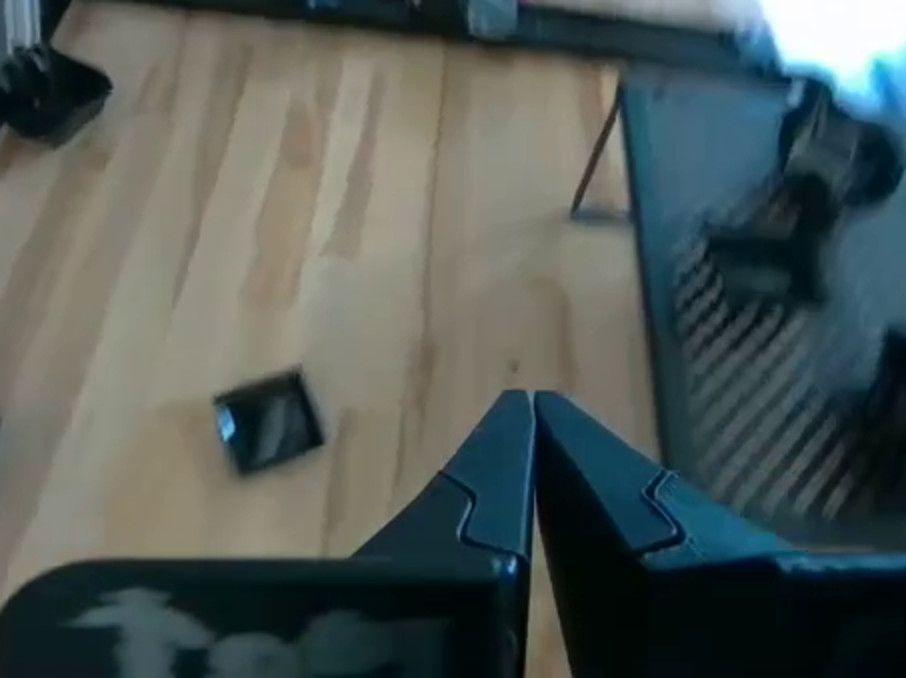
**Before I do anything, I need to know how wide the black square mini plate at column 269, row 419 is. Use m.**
Roughly 0.064 metres.

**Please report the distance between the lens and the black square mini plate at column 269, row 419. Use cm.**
Close to 44.6 centimetres.

